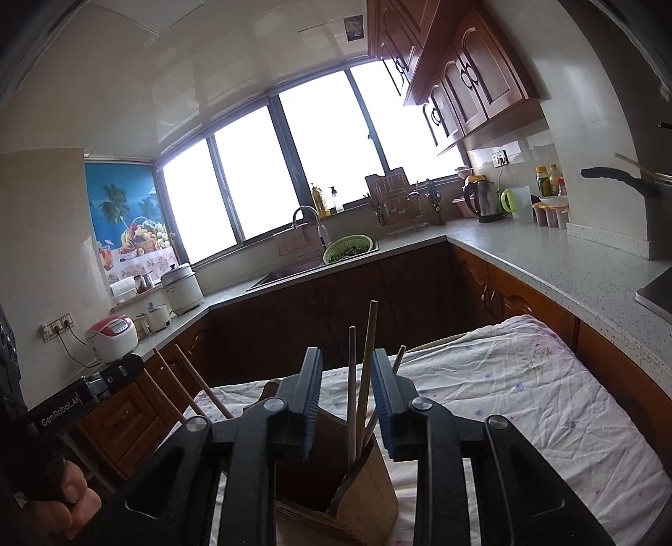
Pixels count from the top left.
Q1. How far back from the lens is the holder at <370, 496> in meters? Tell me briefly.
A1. 0.14 metres or so.

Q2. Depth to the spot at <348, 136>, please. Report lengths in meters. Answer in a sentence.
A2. I'd say 1.79 metres.

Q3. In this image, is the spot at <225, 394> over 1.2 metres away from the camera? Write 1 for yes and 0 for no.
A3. 0

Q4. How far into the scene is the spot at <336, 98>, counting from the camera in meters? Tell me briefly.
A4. 1.70 metres or so.

